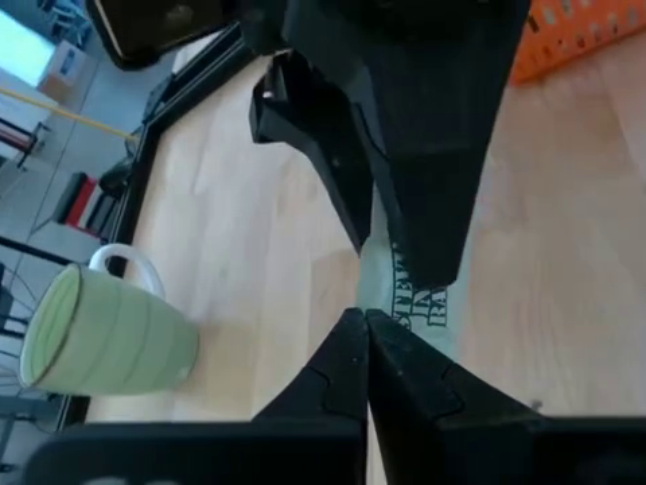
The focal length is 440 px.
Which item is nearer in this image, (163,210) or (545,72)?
(545,72)

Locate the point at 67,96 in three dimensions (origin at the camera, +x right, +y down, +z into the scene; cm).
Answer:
(-310.0, -177.4, 525.0)

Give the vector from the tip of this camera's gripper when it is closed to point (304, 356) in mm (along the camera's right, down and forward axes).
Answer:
(-21, 50, 160)

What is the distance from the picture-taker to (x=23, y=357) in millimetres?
307

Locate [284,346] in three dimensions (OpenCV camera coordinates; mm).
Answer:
(-25, 68, 285)

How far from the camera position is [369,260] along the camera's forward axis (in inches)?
4.97

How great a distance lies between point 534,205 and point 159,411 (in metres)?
0.315

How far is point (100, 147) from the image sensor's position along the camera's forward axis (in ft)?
13.556

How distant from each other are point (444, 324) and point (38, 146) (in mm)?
6461

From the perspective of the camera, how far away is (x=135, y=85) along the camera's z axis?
13.736 ft

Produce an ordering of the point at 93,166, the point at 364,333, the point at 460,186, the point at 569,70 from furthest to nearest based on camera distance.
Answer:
the point at 93,166 → the point at 569,70 → the point at 460,186 → the point at 364,333

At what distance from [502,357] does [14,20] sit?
6200 mm

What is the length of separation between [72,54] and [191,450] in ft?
20.795

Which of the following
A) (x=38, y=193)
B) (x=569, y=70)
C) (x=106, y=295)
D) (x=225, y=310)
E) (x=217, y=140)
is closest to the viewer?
(x=569, y=70)

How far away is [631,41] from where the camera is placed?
0.684 feet

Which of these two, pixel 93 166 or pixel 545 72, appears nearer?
pixel 545 72

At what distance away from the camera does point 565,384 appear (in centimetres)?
17.2

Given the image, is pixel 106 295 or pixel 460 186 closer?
pixel 460 186

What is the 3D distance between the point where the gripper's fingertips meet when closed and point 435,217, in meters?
0.033

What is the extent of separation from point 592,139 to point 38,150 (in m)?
6.362

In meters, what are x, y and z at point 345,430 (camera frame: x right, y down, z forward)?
(0.002, 0.015, 0.035)

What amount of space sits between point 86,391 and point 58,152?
5740 millimetres

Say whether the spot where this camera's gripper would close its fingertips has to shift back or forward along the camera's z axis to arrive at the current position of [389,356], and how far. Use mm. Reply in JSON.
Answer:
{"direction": "back", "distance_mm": 30}

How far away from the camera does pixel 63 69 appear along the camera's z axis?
5.116 metres

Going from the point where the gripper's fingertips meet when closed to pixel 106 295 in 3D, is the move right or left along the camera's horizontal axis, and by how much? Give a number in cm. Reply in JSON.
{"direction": "left", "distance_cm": 15.5}

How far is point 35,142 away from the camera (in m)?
5.366

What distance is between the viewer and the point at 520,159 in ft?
0.735
